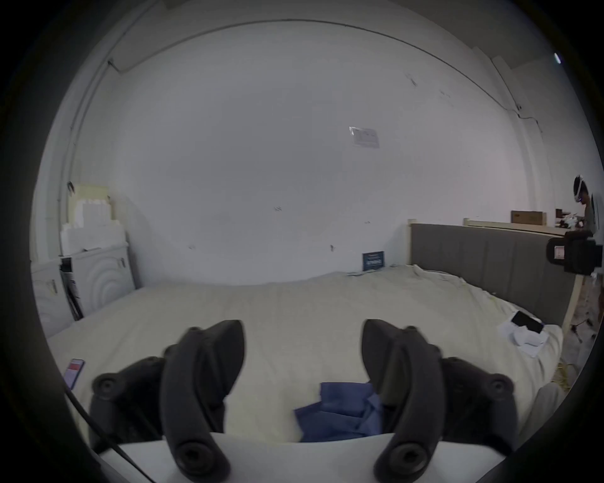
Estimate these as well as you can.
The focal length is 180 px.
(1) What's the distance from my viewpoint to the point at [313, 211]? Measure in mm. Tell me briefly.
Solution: Estimated at 1160 millimeters.
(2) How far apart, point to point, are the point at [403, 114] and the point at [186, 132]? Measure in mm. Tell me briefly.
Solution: About 1785 millimeters.
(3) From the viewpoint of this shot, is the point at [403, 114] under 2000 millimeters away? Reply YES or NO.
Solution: YES.
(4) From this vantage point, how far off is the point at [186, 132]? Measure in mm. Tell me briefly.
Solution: Depth: 996 millimeters.
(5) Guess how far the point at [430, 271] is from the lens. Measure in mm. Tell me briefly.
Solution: I'd say 875 millimeters.
